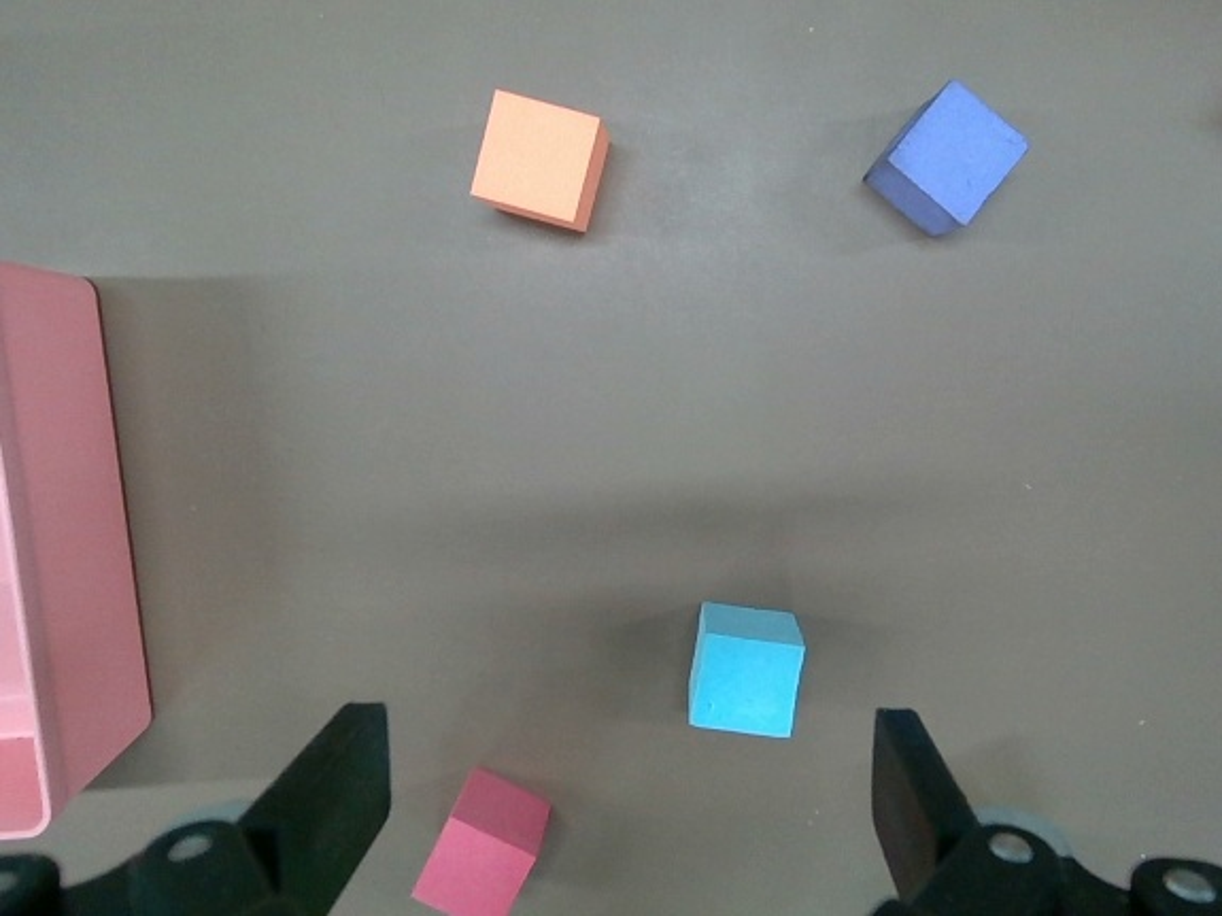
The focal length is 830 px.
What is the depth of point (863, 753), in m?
0.557
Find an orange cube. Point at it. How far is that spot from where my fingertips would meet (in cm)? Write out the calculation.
Where the fingertips would meet: at (635, 726), depth: about 16.4 cm
Orange cube: at (540, 162), depth: about 44.9 cm
Forward = object depth - fingertip depth = 44.9 - 16.4 = 28.5 cm
Right of the fingertips: about -6.9 cm
Down from the fingertips: about -20.0 cm
Distance = sqrt(forward^2 + right^2 + down^2) = sqrt(28.5^2 + (-6.9)^2 + (-20.0)^2) = 35.5 cm
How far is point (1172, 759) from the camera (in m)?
0.562
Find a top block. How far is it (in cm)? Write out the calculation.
Pixel: (951, 156)
Edges: (902, 214), (991, 110)
Size in the image = sqrt((991 - 902)^2 + (214 - 110)^2) = 137 px
Actual size: about 7.5 cm
Distance = focal length * actual size / size in the image = 830 * 7.5 / 137 = 45.4 cm
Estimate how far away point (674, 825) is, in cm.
56.0
